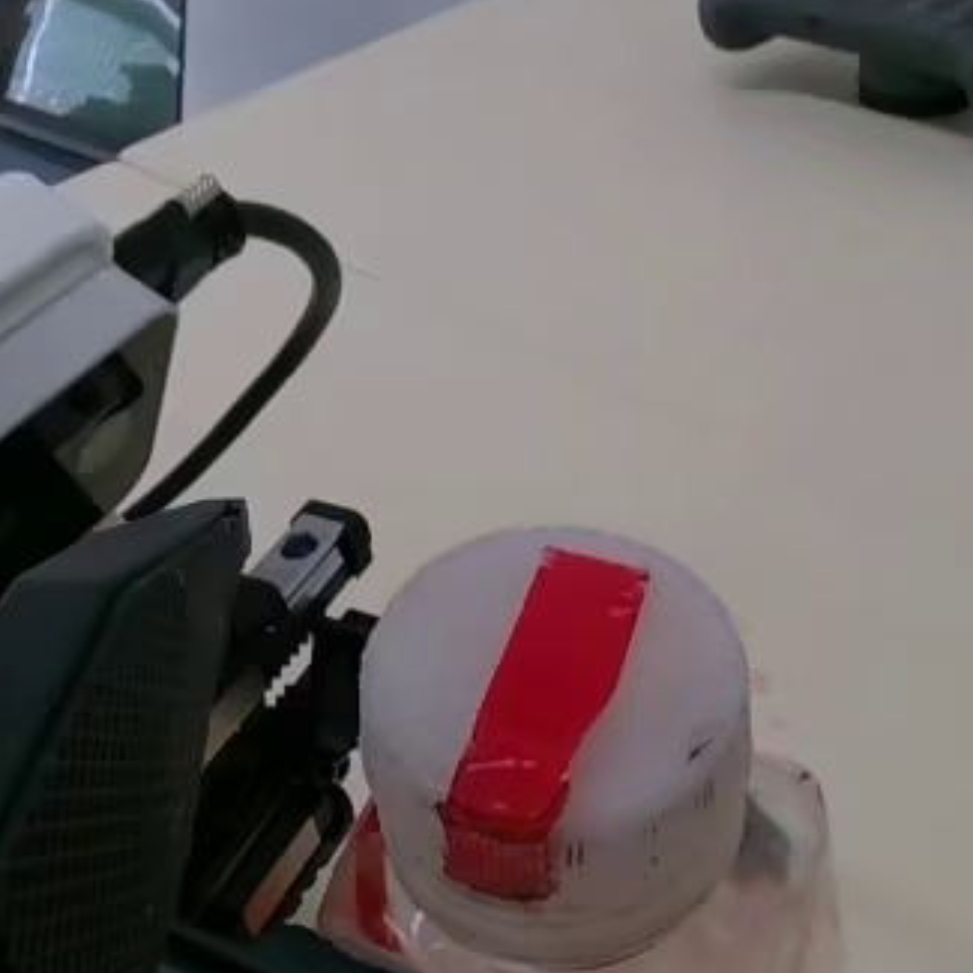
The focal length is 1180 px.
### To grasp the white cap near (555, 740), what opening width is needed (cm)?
3.4 cm

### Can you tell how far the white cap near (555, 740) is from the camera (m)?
0.100 m

